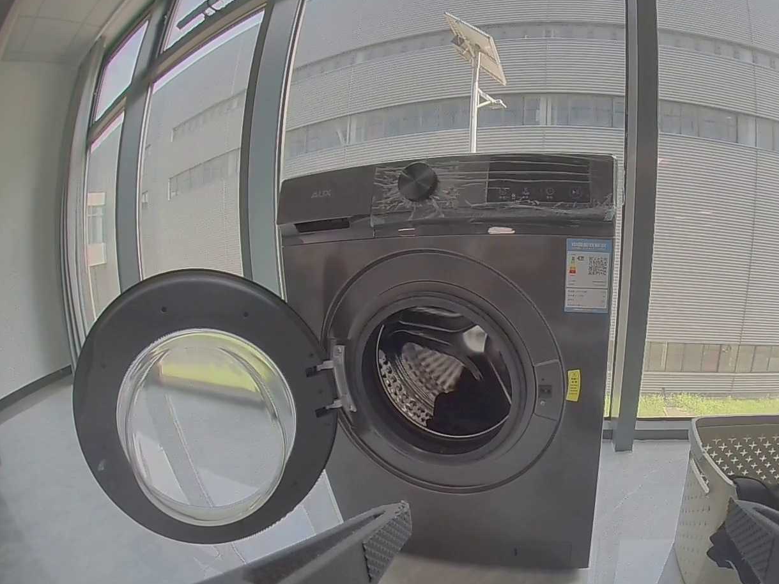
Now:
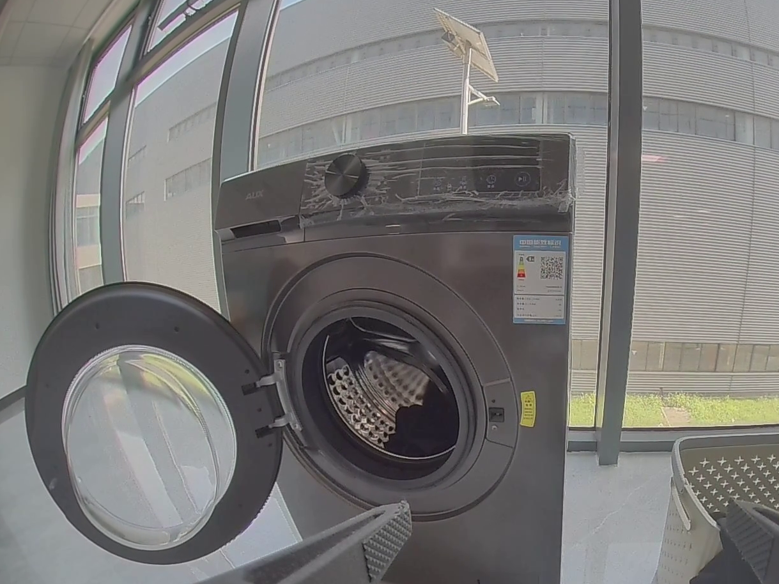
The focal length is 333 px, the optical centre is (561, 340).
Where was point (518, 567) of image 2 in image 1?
[553, 536]
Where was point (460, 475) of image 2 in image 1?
[508, 447]
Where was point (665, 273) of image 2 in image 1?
[671, 271]
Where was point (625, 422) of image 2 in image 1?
[639, 413]
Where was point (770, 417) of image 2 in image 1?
[773, 408]
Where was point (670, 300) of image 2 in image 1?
[674, 300]
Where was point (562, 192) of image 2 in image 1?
[608, 204]
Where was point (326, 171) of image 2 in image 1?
[398, 176]
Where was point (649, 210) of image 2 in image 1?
[657, 211]
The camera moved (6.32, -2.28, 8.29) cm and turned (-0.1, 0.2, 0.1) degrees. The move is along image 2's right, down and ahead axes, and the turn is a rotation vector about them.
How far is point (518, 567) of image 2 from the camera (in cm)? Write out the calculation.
Same point in image 1: (553, 536)
Lens distortion: too large to triangulate
Estimated depth: about 55.0 cm
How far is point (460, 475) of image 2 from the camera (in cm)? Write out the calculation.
Same point in image 1: (508, 447)
Lens distortion: too large to triangulate
Estimated depth: about 49.5 cm
